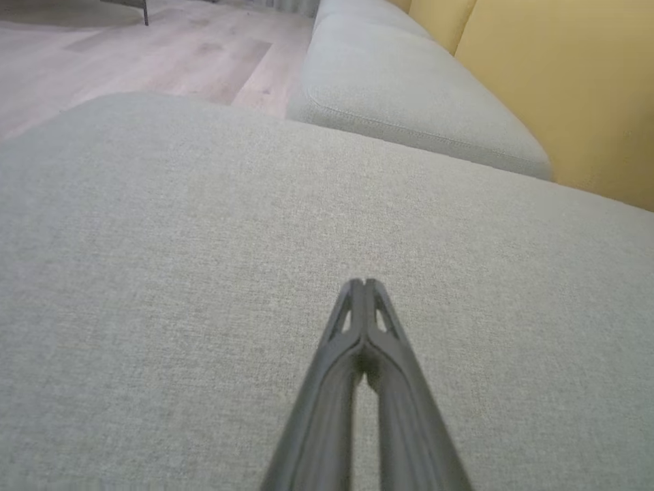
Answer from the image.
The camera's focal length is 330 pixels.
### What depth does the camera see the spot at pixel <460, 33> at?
Depth: 144.7 cm.

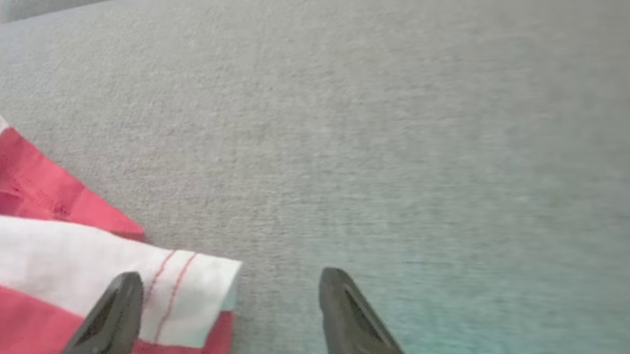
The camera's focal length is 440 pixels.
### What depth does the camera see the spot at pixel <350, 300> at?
Depth: 9.7 cm.

